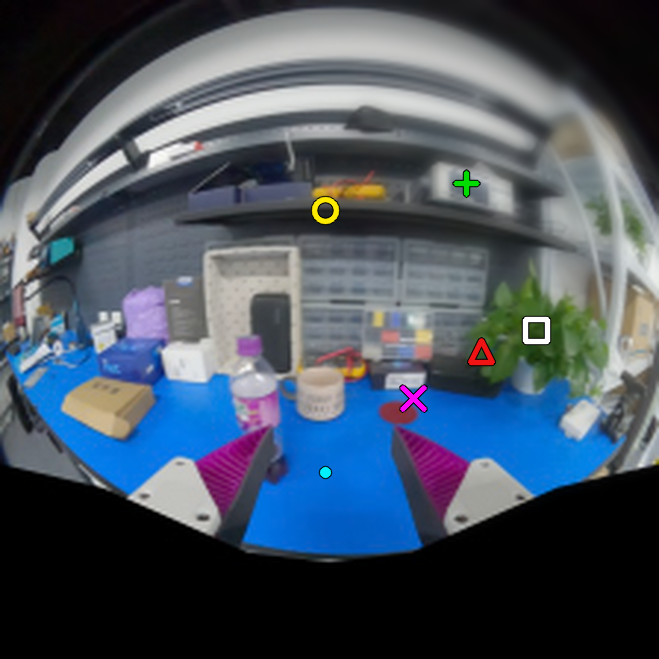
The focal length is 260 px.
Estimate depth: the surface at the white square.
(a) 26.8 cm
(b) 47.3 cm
(b) 47.3 cm

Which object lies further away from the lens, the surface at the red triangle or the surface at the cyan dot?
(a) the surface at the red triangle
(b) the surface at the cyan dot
(a) the surface at the red triangle

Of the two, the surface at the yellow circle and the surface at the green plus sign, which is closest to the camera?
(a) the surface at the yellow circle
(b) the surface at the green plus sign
(b) the surface at the green plus sign

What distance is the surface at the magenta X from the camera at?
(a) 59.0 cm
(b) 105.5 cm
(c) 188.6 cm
(a) 59.0 cm

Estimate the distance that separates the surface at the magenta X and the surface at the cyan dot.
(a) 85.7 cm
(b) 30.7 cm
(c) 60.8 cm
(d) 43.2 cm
(b) 30.7 cm

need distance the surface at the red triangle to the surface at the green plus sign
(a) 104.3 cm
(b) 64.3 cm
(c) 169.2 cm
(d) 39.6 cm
(d) 39.6 cm

